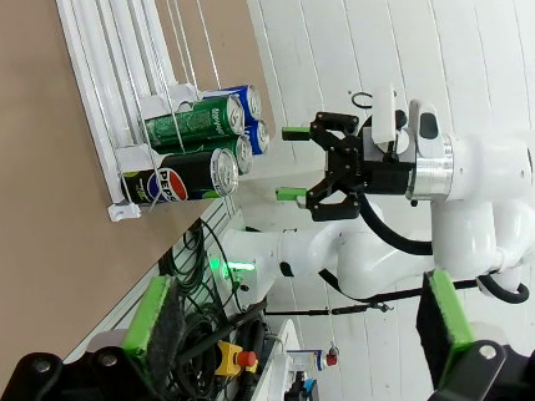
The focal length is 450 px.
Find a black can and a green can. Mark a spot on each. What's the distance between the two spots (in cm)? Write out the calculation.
Black can: at (205, 174), depth ≈ 48.5 cm
Green can: at (213, 118), depth ≈ 54.3 cm
Difference across the image ≈ 6.4 cm
Depth difference = 54.3 − 48.5 = 5.8 cm
Straight-line distance = √(difference across the image² + depth difference²) = √(6.4² + 5.8²) = 8.6 cm
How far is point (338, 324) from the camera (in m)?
2.27
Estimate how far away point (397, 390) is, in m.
2.25
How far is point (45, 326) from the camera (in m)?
0.40
